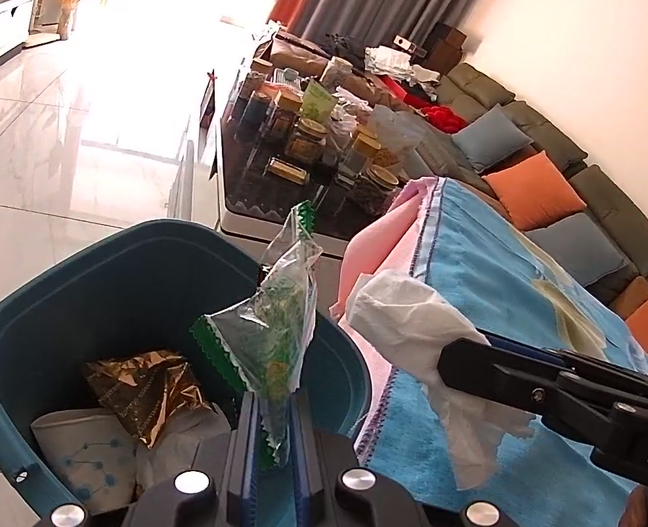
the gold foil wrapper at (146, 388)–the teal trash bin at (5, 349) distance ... 108 mm
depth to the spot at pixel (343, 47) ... 2562 mm
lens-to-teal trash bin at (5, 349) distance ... 138 mm
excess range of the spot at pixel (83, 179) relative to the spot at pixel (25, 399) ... 1013 mm
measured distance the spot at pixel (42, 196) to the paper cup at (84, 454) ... 1162 mm
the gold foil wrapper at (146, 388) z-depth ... 232 mm
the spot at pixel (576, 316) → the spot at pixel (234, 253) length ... 384 mm
